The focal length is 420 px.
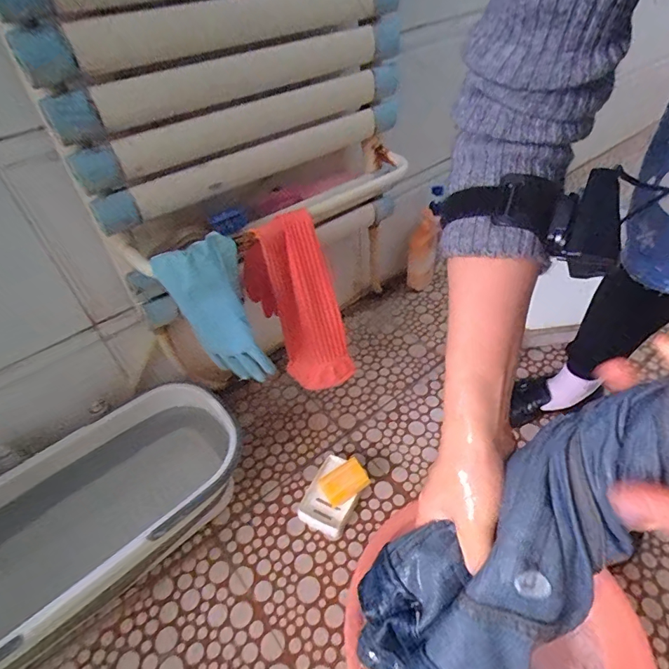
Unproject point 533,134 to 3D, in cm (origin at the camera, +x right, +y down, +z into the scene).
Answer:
(12.8, -12.8, 27.2)

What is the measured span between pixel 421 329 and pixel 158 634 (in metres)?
0.797

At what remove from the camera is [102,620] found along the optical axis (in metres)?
0.657

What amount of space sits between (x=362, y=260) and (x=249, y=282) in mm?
410

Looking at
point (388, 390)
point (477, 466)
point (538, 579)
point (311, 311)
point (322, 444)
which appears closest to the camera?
point (538, 579)

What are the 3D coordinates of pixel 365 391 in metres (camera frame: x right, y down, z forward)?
(0.069, 0.127, 0.942)

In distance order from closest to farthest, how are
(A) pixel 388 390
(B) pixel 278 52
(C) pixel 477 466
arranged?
1. (C) pixel 477 466
2. (B) pixel 278 52
3. (A) pixel 388 390

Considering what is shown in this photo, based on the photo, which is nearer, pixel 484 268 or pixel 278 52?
pixel 484 268

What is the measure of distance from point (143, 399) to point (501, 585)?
2.218 ft

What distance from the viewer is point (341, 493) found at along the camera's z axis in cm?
74.2

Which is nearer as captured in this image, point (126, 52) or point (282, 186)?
point (126, 52)

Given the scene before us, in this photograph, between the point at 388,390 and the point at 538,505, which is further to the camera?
the point at 388,390

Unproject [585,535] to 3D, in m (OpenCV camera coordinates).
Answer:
(0.146, 0.117, 0.247)

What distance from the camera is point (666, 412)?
0.718ft

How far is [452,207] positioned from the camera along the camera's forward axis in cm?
30.6

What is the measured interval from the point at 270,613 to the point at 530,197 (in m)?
0.676

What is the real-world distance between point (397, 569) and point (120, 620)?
583 millimetres

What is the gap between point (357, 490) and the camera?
0.747 m

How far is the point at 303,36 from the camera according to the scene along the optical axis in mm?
614

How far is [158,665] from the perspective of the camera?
611mm

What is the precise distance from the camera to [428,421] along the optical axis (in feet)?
2.870

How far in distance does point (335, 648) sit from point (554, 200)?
0.651m

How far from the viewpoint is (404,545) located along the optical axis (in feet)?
1.023
